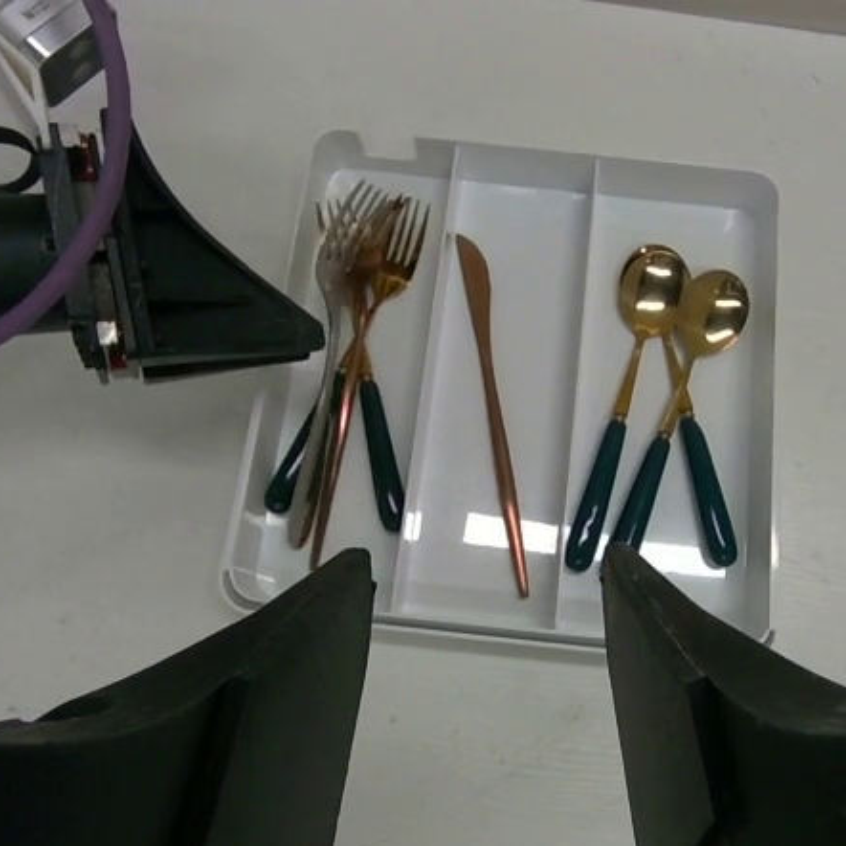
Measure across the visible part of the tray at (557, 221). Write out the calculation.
Real size ~ 27.3 cm
Edges: (527, 635), (534, 149)
Apparent size = sqrt((534 - 527)**2 + (635 - 149)**2) = 486 px
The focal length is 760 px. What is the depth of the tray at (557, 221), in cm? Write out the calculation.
Distance = focal length * real size / apparent size = 760 * 27.3 / 486 = 42.7 cm
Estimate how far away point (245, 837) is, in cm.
7.6
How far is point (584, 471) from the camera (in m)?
0.410
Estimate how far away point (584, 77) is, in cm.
47.4
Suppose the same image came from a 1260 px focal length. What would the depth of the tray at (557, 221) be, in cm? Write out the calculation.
Distance = focal length * real size / apparent size = 1260 * 27.3 / 486 = 70.8 cm
